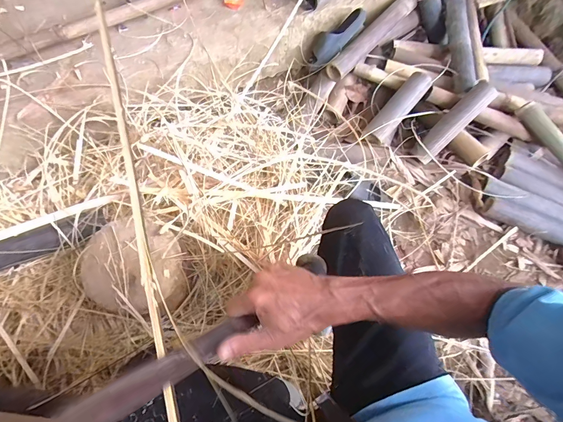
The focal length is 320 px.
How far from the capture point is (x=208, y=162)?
0.995 m

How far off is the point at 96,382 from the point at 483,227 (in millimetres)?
1263

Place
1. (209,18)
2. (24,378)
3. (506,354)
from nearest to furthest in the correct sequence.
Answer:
(506,354) → (24,378) → (209,18)

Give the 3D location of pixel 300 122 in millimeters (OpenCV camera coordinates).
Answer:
(69, -312, 1136)

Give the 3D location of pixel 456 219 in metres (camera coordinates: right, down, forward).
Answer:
(0.609, 0.031, 1.117)

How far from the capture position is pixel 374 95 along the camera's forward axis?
4.000 ft

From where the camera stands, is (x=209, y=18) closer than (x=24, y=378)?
No

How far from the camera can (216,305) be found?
89.0 cm

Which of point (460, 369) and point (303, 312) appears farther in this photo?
point (460, 369)

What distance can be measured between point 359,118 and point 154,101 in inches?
27.83

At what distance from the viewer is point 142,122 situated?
1.033 meters

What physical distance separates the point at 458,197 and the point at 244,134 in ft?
2.565

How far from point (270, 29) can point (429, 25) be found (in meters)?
0.640

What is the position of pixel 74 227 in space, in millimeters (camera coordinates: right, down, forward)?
(-596, 47, 929)

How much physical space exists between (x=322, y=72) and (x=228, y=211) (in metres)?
0.614

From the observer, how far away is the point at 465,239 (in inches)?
42.80

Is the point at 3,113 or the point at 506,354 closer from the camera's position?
the point at 506,354

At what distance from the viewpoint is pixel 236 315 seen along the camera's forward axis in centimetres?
38.6

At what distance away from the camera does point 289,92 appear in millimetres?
1173

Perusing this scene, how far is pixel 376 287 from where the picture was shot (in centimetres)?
38.9

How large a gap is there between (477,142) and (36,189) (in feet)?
4.811

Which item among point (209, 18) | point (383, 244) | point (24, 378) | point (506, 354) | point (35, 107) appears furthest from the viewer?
point (209, 18)

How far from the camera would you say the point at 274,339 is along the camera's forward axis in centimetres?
35.4
